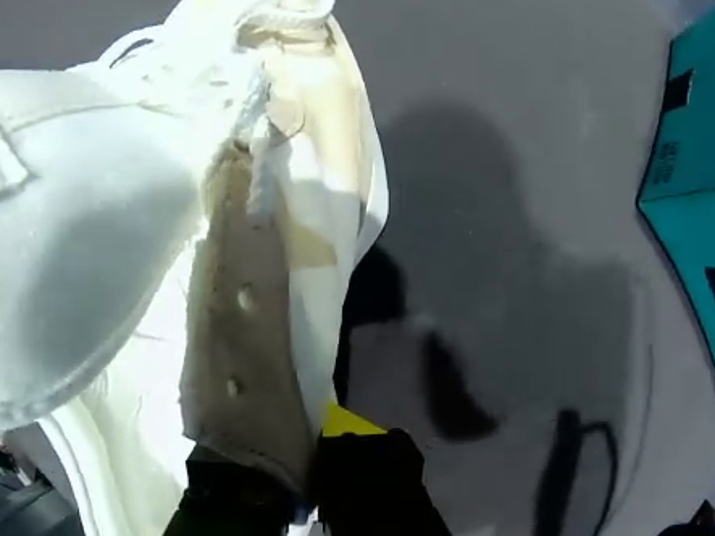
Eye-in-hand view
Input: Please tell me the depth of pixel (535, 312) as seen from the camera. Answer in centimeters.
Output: I'd say 21.8 cm.
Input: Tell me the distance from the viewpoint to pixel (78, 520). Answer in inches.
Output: 13.8 in.
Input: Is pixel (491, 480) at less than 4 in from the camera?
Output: Nope.
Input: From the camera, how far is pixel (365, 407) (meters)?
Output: Somewhere near 0.220 m.
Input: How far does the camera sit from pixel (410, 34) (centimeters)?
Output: Maybe 21.1 cm.
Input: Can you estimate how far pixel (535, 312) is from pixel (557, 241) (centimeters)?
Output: About 5.3 cm apart.
